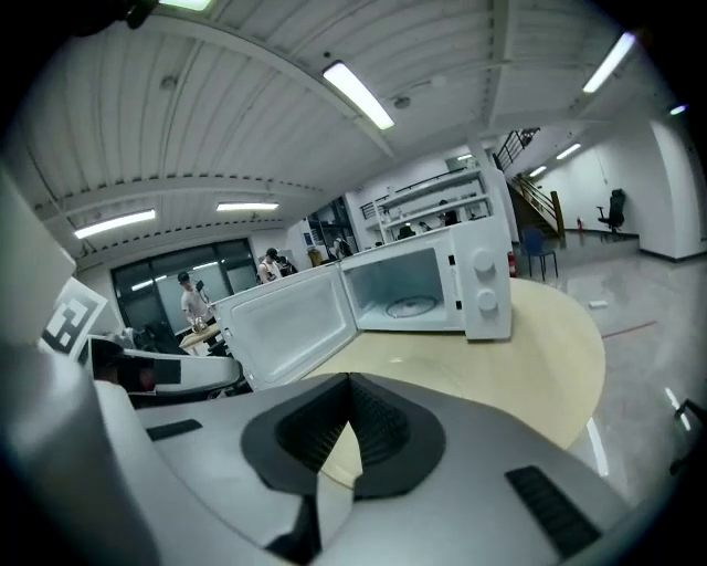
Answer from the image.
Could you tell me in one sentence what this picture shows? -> A gripper's dark-padded jaws point toward a white microwave with its door wide open on a rounded table, with people, shelves and a staircase in the background.
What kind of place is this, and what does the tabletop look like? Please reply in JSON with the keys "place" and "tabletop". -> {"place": "a large indoor room with a ribbed white ceiling, strip lights and a shiny grey floor", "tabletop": "pale yellow with a rounded edge"}
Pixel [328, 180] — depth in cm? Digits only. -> 332.7
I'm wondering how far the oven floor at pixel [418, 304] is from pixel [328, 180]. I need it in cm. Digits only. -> 377.6
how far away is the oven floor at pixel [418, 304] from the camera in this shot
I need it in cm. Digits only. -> 54.5
